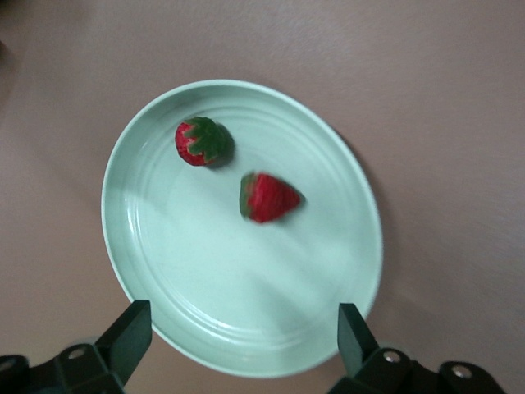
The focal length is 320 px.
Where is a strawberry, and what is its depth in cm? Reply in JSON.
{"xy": [267, 197], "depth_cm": 18.5}
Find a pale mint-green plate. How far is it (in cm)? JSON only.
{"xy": [244, 293], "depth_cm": 23.5}
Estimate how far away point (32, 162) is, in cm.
29.2
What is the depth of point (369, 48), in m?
0.178
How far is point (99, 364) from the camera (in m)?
0.097
